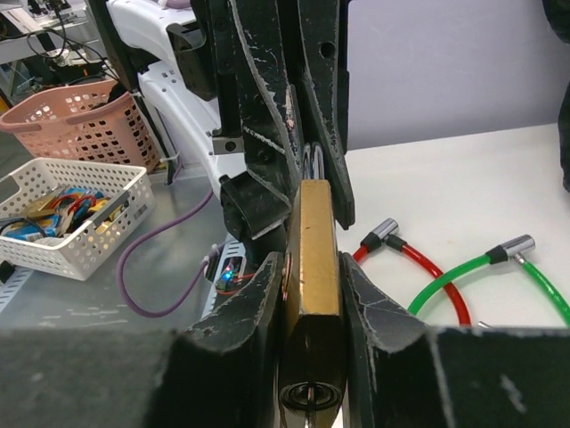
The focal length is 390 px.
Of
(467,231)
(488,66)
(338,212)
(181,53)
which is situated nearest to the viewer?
(338,212)

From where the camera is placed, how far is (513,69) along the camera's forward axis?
0.659m

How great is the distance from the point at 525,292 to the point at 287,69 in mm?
408

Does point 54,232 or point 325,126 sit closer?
point 325,126

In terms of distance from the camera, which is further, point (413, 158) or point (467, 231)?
point (413, 158)

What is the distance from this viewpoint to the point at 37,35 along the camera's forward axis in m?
0.660

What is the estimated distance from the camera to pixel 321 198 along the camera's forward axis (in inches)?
4.35

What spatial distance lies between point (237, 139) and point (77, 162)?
2.192 ft

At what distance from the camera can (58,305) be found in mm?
597

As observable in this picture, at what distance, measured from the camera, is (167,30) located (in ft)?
1.129

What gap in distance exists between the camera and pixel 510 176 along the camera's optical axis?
586 mm

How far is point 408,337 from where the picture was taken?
0.069m

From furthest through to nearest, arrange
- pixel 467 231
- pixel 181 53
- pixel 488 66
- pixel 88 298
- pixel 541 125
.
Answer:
pixel 541 125, pixel 488 66, pixel 88 298, pixel 467 231, pixel 181 53

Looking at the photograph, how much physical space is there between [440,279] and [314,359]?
1.307 ft

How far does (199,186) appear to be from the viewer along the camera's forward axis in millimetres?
774

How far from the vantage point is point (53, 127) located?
2.535 ft

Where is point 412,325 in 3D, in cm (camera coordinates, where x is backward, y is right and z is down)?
(-7.8, 2.7, 2.3)

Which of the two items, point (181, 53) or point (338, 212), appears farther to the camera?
point (181, 53)

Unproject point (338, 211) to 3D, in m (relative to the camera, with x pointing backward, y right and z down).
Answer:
(-0.158, 0.022, -0.001)

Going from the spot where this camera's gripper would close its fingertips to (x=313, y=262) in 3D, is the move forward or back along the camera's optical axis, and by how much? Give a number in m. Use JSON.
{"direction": "back", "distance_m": 0.055}

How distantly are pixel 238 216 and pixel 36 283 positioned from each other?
0.406m

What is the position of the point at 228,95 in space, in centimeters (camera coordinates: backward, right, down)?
(-21.6, -3.1, -6.5)

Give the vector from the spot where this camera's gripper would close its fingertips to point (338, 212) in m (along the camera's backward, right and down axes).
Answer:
(-0.009, 0.012, -0.018)

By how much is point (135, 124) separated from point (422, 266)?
24.37 inches

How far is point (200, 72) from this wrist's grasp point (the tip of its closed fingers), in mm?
221

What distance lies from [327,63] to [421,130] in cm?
64.2

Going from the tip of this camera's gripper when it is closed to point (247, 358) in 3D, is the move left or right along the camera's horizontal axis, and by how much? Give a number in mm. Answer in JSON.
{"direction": "left", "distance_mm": 17}
